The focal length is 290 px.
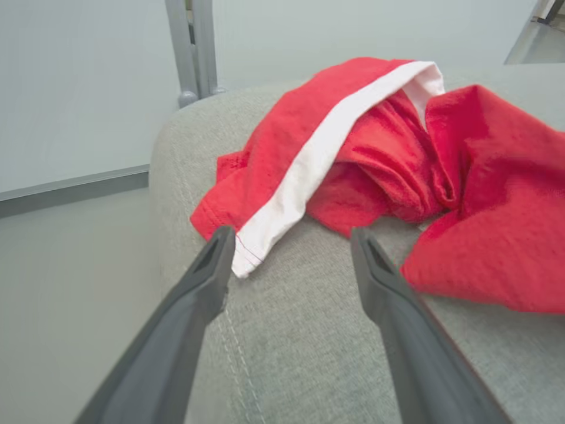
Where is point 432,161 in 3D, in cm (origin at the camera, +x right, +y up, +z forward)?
(9.8, 3.3, 18.8)

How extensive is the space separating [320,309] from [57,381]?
0.505m

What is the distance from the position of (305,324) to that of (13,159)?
703 mm

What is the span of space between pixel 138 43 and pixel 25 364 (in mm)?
585

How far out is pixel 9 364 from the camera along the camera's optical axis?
43.4 cm

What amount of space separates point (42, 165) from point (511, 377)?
0.797 metres

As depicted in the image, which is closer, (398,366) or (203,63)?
(398,366)

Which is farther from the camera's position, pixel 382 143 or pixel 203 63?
pixel 203 63

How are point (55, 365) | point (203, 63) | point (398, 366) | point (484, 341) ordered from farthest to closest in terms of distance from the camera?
point (203, 63) > point (55, 365) > point (484, 341) > point (398, 366)

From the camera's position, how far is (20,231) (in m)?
0.636

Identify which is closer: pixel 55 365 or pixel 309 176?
pixel 309 176

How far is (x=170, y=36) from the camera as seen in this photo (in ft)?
1.771

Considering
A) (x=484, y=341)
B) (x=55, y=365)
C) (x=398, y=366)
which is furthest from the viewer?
(x=55, y=365)

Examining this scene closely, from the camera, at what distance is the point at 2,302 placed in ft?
1.672

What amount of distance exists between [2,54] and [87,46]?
13.2 cm

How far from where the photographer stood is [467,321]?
0.170 meters

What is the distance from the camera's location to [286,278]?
0.618 ft

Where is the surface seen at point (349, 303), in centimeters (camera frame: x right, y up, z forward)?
(4.1, -5.5, 17.1)

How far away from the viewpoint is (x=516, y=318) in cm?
17.1

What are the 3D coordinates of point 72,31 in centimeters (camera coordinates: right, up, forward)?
(-34.9, 30.0, 47.9)

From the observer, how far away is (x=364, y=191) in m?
0.189

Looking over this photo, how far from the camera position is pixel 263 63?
63.5 cm

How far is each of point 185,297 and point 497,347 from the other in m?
0.185
